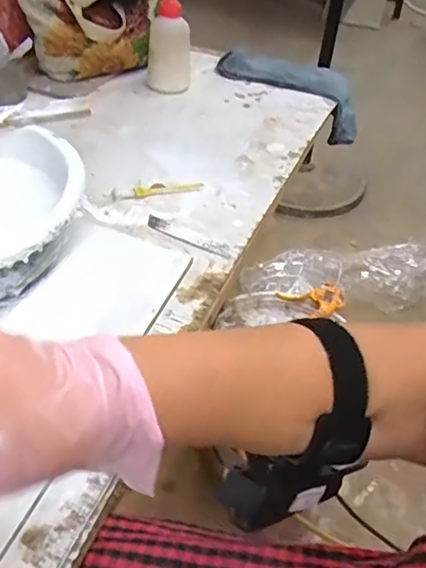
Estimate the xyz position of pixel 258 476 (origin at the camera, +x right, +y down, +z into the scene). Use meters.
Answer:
(0.025, 0.106, 0.315)

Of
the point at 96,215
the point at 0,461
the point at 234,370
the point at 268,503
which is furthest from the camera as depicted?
the point at 96,215

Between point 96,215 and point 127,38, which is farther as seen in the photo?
point 127,38

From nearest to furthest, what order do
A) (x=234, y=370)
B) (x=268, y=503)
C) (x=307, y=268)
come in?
1. (x=234, y=370)
2. (x=268, y=503)
3. (x=307, y=268)

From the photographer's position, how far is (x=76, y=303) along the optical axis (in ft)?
1.604

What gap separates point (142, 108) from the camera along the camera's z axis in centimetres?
76.2

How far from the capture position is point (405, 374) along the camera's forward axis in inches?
11.72

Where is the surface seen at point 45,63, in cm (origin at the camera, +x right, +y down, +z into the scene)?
(-23.6, -31.0, 79.1)

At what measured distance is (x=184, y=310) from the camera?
0.500 m

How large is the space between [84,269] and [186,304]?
97 mm

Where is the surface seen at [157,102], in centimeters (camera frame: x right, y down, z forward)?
(-7.8, -25.7, 79.4)

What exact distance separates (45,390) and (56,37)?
0.672 m

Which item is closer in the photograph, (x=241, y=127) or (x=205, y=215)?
(x=205, y=215)

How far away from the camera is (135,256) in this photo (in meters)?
0.535

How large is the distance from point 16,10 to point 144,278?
473mm

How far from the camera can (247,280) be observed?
138.2 centimetres

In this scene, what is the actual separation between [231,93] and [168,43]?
114mm

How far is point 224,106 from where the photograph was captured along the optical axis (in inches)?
31.37

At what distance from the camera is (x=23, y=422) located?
20.9cm

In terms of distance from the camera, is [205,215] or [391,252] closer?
[205,215]

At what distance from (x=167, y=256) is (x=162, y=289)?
0.150ft

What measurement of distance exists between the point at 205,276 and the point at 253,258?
1.119m

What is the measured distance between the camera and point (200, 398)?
0.878 feet
